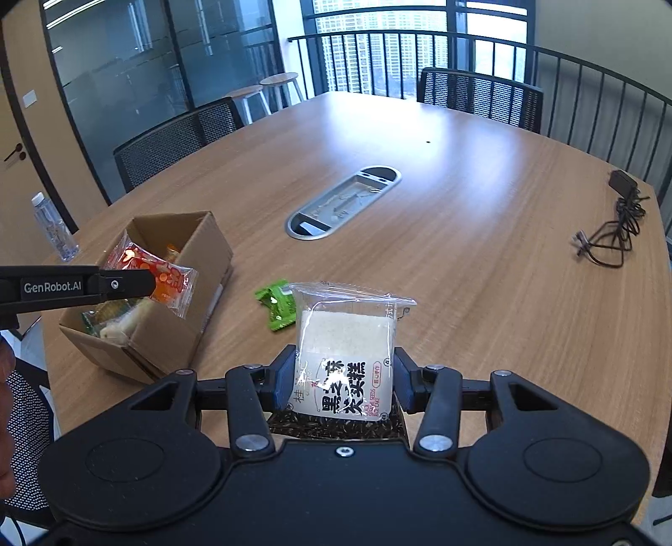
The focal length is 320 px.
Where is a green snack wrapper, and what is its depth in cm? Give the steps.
Location: (276, 296)
Edges: (269, 284), (288, 325)
Size in the image = √((288 - 269)² + (325 - 284)²) = 45 px
Actual size ≈ 5.4 cm
Distance = focal length · actual size / size in the image = 320 · 5.4 / 45 = 38.4 cm
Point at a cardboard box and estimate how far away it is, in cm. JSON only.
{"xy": [162, 345], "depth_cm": 27.2}
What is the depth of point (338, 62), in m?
1.899
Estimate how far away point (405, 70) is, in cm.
162.6
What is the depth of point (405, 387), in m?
0.103
